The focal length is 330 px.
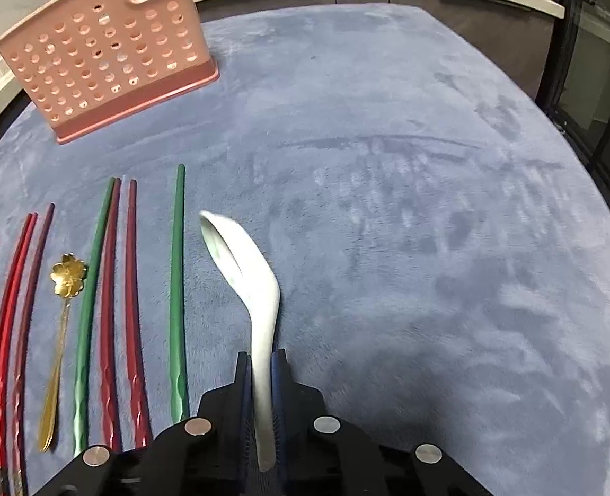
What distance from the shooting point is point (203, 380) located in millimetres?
132

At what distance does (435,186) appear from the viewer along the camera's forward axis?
0.598 feet

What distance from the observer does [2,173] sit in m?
0.27

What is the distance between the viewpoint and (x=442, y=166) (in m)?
0.19

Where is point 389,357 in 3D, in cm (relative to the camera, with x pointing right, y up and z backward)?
(3.7, -4.6, -13.1)

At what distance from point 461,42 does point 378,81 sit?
0.19 metres

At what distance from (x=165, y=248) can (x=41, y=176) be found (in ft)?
0.68

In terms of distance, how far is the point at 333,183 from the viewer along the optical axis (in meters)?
0.19

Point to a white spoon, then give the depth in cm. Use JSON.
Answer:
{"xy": [255, 296], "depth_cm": 14.1}

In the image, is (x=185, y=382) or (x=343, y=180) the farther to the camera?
(x=343, y=180)

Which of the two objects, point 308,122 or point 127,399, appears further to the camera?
point 308,122

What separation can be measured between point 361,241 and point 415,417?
3.45 inches

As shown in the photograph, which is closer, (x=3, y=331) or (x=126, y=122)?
(x=3, y=331)

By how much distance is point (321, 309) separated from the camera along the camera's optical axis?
0.15 meters

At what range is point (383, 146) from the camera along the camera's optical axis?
20.4cm

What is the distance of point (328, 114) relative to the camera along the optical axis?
0.23 metres

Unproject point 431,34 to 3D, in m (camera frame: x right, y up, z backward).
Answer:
(0.165, 0.269, -0.326)

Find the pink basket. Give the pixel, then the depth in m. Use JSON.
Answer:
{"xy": [106, 58], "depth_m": 0.217}

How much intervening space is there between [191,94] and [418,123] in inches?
7.90
